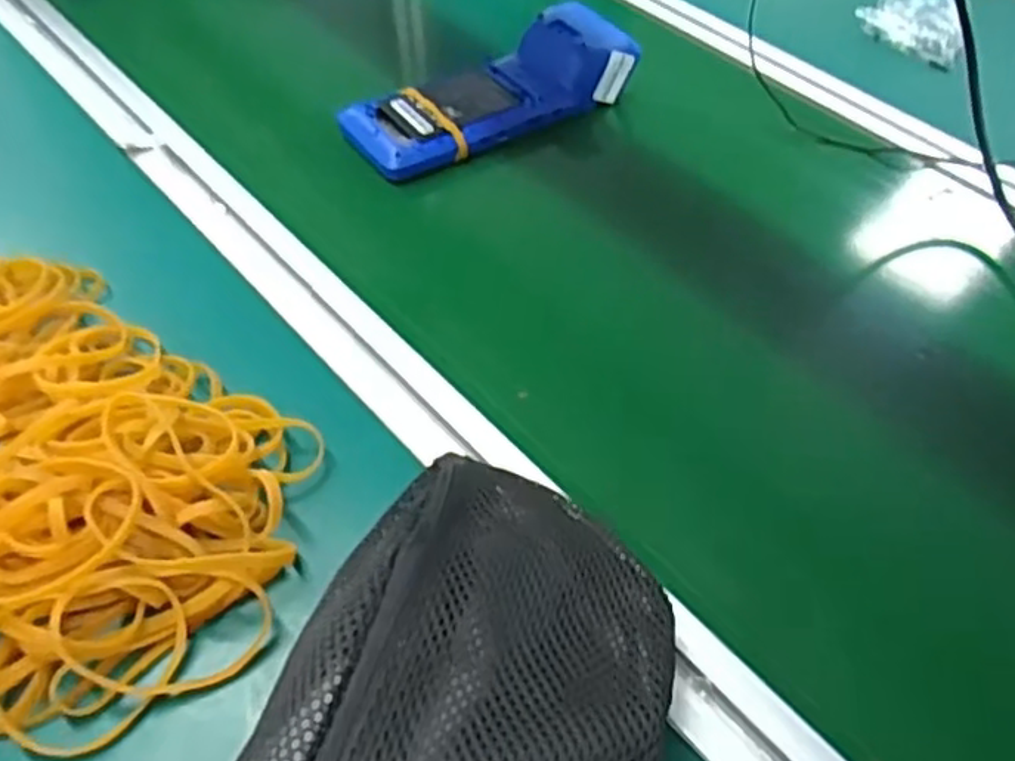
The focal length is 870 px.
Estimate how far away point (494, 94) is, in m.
0.621
